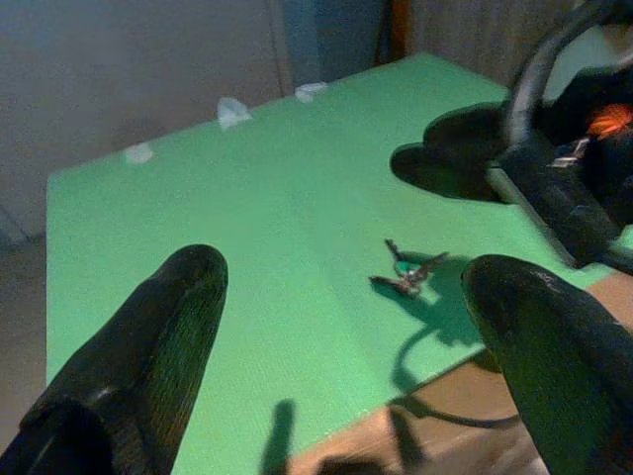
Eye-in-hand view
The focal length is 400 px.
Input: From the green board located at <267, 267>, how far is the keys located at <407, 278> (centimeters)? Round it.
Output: roughly 12 centimeters
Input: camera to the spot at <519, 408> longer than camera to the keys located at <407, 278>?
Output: no
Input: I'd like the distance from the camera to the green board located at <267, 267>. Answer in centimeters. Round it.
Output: roughly 35 centimeters
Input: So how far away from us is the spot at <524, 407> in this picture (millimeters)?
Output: roughly 80 millimeters
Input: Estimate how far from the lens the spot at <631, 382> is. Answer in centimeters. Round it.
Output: roughly 6 centimeters
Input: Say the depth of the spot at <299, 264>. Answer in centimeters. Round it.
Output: roughly 35 centimeters
